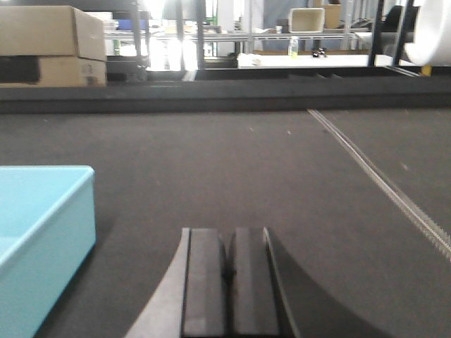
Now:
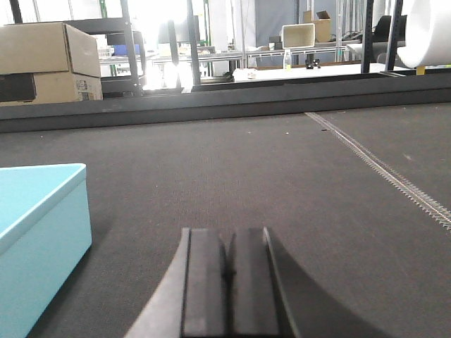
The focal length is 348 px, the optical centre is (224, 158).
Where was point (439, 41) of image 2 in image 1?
[448, 41]
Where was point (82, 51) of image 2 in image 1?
[88, 35]
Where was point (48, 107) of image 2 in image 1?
[53, 91]
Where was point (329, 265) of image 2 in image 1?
[320, 278]
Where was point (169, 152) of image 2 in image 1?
[171, 146]
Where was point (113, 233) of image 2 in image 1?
[116, 231]
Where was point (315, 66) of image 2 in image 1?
[321, 55]
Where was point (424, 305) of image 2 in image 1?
[406, 324]
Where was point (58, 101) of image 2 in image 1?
[62, 85]
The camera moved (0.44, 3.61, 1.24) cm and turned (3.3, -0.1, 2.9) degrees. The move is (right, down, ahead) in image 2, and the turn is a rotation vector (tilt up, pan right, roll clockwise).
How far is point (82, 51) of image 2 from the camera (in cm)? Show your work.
In image 1: (88, 35)
Lens distortion: small
Without the rotation = (88, 35) rotated by (-3.3, 0.1, -2.9) degrees = (86, 64)
Disparity in y = 64 - 51 = 13 px
Pixels from centre = 64 - 158 = -94 px
Depth = (focal length * move down - pixels from centre * move ahead) / disparity = (348 * 3.61 - (-94) * 1.24) / 13 = (1256.28 - (-116.56)) / 13 = 1372.84 / 13 = 105.6 cm
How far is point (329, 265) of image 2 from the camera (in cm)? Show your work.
In image 1: (320, 278)
Lens distortion: small
Without the rotation = (320, 278) rotated by (-3.3, 0.1, -2.9) degrees = (329, 296)
Disparity in y = 296 - 265 = 31 px
Pixels from centre = 296 - 158 = 138 px
Depth = (focal length * move down - pixels from centre * move ahead) / disparity = (348 * 3.61 - 138 * 1.24) / 31 = (1256.28 - 171.12) / 31 = 1085.16 / 31 = 35.0 cm
